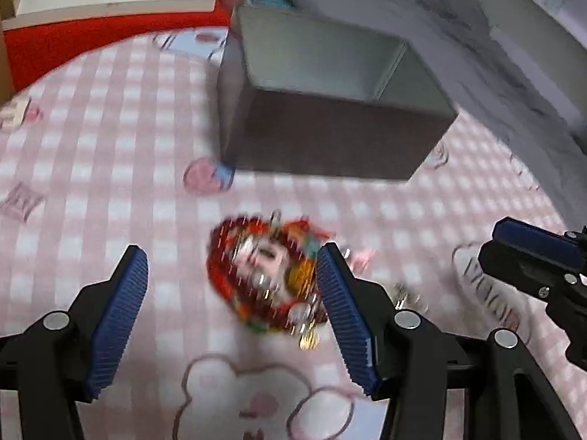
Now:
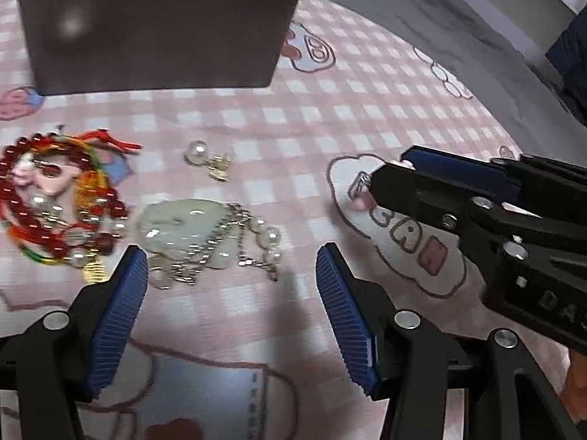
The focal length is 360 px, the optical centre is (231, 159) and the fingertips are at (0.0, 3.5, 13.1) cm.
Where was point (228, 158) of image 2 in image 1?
[390, 246]
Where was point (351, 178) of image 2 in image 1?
[466, 263]
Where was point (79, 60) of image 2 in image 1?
[268, 144]
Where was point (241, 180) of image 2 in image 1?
[400, 265]
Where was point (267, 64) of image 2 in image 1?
[413, 166]
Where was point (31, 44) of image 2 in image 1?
[234, 126]
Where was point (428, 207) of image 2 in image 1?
[530, 280]
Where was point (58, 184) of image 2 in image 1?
[274, 266]
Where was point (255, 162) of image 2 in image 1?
[407, 250]
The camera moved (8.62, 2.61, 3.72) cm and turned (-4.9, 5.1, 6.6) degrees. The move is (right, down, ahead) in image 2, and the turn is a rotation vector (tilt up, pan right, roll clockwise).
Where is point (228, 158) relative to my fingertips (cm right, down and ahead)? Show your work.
In image 1: (390, 246)
Lens distortion: too large to triangulate
Depth ~ 17.8 cm
Right of the camera = (x - centre x) * depth / focal length = (228 - 231) * 17.8 / 360 = -0.1 cm
Down from the camera = (y - centre y) * depth / focal length = (158 - 159) * 17.8 / 360 = 0.0 cm
From the fingertips = (right, down, depth) - fingertips = (-0.1, 0.0, 17.8) - (0.0, 3.5, 13.1) = (-0.1, -3.5, 4.7) cm
Would closing now pinch that exact spot? no
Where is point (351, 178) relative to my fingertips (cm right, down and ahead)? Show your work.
In image 1: (466, 263)
Lens distortion: too large to triangulate
Depth ~ 18.5 cm
Right of the camera ~ 6.4 cm
Down from the camera ~ 1.0 cm
From the fingertips = (right, down, depth) - fingertips = (6.4, 1.0, 18.5) - (0.0, 3.5, 13.1) = (6.4, -2.5, 5.4) cm
Would closing now pinch that exact spot? no
